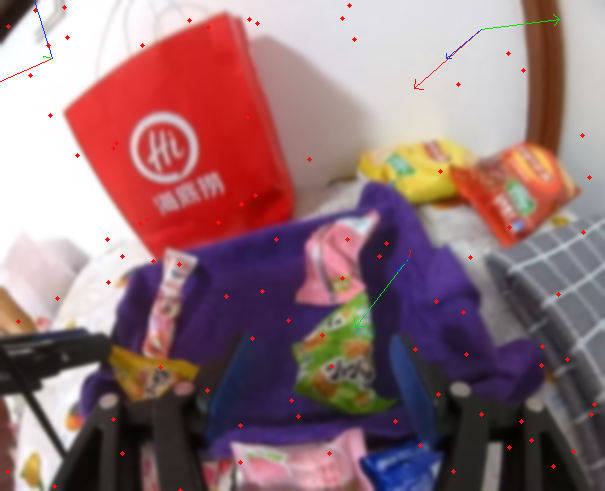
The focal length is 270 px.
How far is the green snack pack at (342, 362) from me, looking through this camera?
I'd estimate 13.8 cm.
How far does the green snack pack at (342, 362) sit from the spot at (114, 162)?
I'd say 31.9 cm.
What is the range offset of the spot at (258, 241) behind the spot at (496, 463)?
Roughly 19.5 cm farther from the camera.
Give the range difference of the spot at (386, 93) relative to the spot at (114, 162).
8.8 cm behind.
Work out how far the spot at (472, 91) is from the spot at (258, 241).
I'd say 41.1 cm.
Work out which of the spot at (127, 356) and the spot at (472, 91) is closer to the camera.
Closer: the spot at (127, 356)
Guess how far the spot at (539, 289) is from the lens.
That's 14.3 cm.
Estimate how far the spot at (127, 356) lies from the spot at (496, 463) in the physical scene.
That's roughly 27.2 cm.
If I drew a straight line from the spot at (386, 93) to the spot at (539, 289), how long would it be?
~33.1 cm
